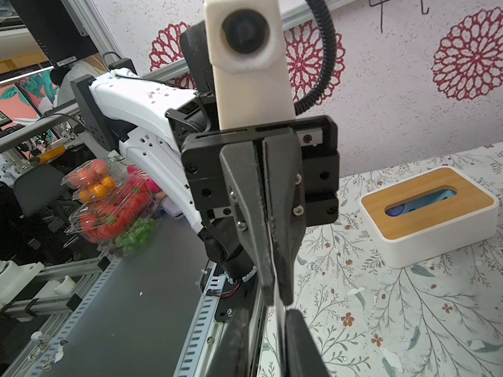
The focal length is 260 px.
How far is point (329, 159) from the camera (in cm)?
17.1
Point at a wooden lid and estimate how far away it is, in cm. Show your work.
Pixel: (469, 199)
Edges: (372, 219), (473, 184)
Size in the image = √((473 - 372)² + (219 - 184)²) = 107 px
Actual size ≈ 17.1 cm
Distance from the camera = focal length · actual size / size in the image = 260 · 17.1 / 107 = 41.6 cm
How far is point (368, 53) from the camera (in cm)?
58.3
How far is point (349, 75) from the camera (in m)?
0.612
